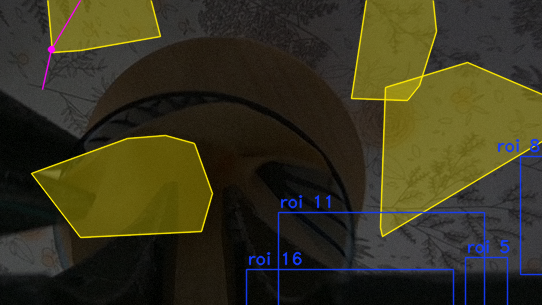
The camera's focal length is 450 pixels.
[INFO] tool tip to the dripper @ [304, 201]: 3.4 centimetres
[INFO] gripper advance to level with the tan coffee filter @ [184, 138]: 1.3 centimetres
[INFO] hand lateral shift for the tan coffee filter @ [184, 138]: left by 0.4 centimetres
